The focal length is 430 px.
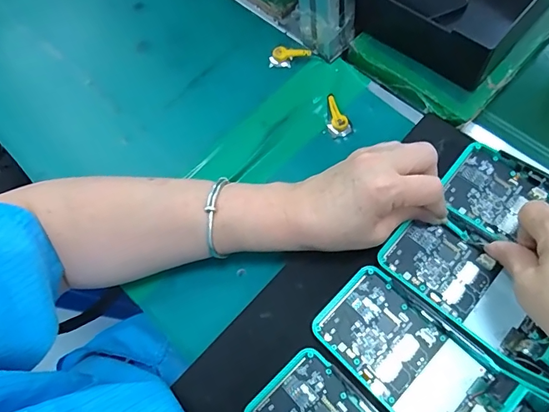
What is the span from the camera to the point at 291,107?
43.6cm

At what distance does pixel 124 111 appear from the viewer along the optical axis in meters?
0.467

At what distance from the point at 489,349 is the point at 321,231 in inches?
5.91

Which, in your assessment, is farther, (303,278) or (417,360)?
(303,278)

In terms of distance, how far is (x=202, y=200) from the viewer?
34.1 cm

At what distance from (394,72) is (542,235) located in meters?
0.228

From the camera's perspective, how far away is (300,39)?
0.468m

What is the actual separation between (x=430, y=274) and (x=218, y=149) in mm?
231

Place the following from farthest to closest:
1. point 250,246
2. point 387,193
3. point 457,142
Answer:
point 457,142 → point 250,246 → point 387,193

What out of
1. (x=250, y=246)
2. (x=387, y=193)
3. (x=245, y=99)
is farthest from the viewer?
(x=245, y=99)

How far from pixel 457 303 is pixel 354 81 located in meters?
0.242

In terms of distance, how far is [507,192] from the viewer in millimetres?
359

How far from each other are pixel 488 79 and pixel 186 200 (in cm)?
30.8

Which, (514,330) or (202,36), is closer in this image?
(514,330)

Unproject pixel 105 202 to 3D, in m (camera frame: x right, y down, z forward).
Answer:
(-0.131, -0.003, 0.340)

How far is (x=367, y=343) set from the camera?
326 millimetres

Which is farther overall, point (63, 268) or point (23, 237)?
point (63, 268)

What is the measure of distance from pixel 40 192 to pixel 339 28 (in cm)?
31.1

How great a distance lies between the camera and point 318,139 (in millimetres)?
429

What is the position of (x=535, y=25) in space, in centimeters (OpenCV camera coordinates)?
(26.5, -18.2, 41.9)

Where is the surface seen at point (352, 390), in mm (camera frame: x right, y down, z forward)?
(58, 136, 314)

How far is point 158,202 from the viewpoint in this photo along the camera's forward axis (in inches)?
13.38

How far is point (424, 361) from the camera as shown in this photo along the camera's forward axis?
31.6cm
